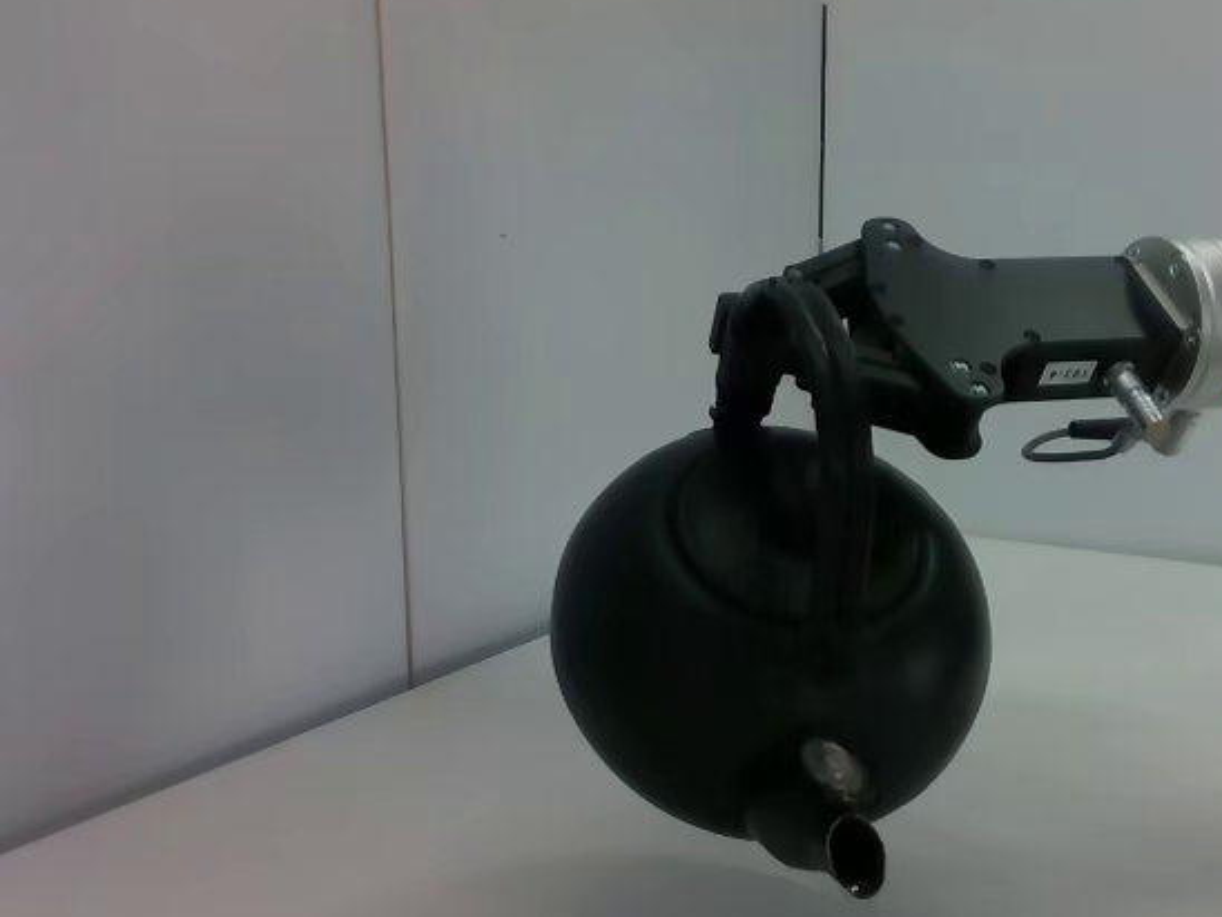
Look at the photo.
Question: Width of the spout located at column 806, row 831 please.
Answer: 1.8 cm.

